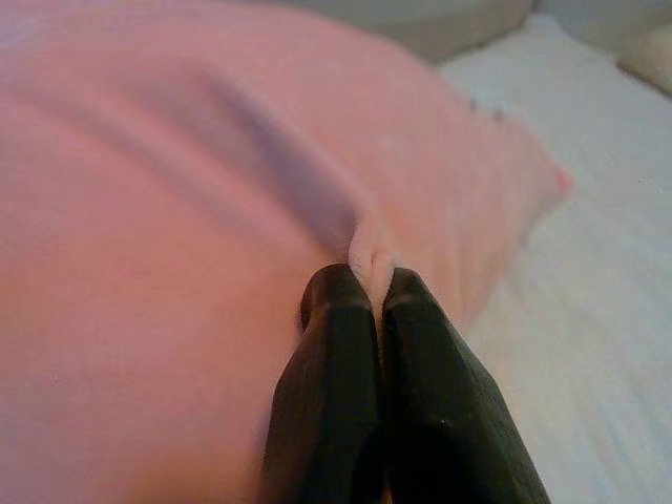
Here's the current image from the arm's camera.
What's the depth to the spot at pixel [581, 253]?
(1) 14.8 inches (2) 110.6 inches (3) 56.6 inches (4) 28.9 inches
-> 1
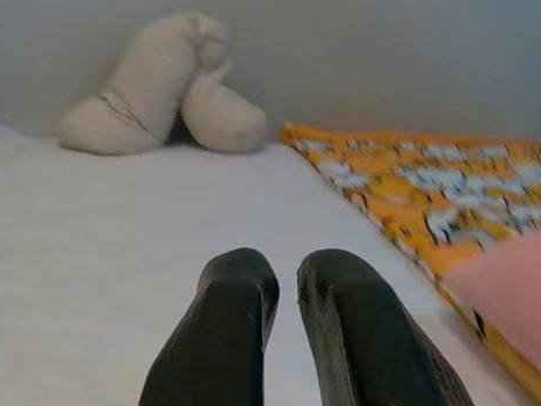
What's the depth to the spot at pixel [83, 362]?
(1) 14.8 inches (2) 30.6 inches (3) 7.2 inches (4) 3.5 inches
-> 1
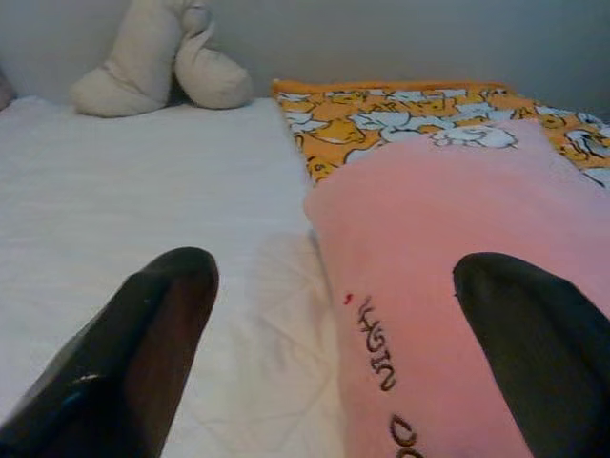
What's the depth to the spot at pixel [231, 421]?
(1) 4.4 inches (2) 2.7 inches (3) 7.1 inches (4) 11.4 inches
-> 4
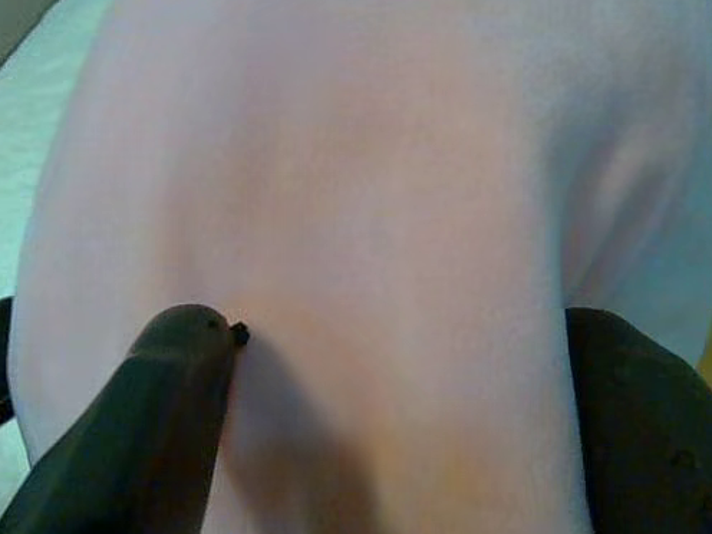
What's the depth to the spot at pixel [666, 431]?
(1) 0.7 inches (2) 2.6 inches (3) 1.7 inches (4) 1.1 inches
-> 2
